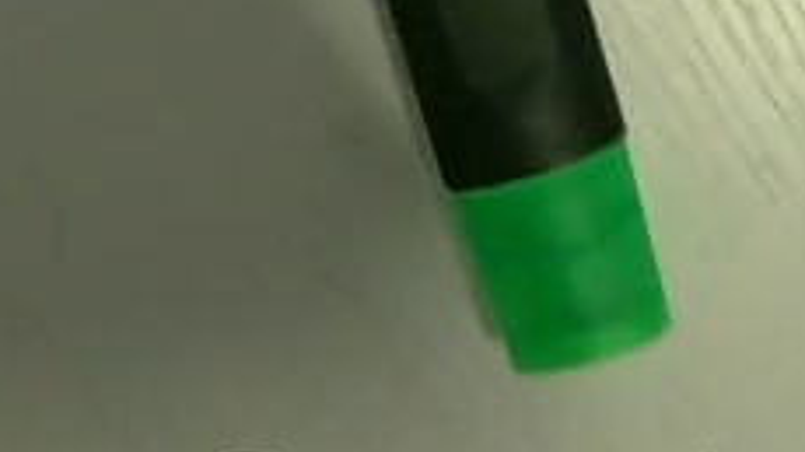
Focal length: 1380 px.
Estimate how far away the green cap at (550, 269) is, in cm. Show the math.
Physical size ~ 2.6 cm
Edge pixels: (485, 292), (648, 237)
Apparent size = sqrt((648 - 485)**2 + (292 - 237)**2) = 172 px
Distance = focal length * physical size / apparent size = 1380 * 2.6 / 172 = 20.9 cm
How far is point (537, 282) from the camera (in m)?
0.203
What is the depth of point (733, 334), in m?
0.227
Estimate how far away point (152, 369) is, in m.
0.219
